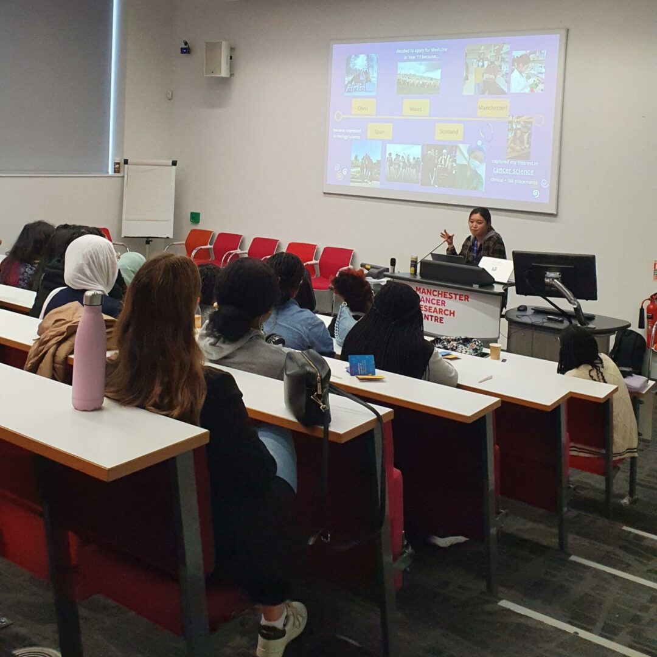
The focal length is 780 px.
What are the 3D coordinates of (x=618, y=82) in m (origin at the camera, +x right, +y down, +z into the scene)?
(2.25, -1.91, 6.10)

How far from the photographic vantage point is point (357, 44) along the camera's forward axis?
7398mm

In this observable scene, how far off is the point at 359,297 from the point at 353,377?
1.11 meters

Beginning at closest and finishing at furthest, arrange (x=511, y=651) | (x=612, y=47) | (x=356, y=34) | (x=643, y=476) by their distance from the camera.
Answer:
(x=511, y=651) < (x=643, y=476) < (x=612, y=47) < (x=356, y=34)

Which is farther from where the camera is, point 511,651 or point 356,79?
point 356,79

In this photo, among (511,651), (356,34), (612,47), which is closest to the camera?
(511,651)

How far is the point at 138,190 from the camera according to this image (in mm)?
8500

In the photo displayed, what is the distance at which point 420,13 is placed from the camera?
704 cm

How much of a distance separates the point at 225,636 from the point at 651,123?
17.9 ft

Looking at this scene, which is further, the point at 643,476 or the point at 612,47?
the point at 612,47

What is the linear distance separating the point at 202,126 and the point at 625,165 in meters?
4.61

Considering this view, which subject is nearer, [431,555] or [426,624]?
[426,624]

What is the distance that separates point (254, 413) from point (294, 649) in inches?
31.1

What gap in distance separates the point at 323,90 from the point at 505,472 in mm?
5415

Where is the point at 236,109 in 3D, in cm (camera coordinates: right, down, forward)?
(-99, -235, 842)

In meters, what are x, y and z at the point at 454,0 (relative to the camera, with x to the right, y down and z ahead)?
(1.10, -2.85, 6.81)

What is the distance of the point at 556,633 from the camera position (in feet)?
8.34

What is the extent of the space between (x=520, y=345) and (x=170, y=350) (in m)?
3.62

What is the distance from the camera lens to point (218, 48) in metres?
8.26

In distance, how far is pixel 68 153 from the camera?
27.1 ft

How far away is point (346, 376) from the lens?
9.12 feet

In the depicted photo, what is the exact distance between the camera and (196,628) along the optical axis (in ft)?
5.90

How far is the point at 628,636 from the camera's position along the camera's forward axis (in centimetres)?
254
